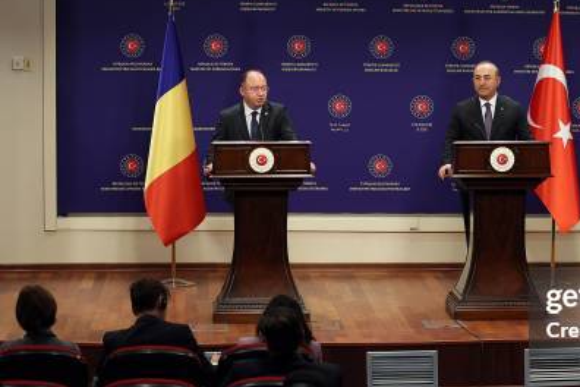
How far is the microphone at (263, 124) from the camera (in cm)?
939.1
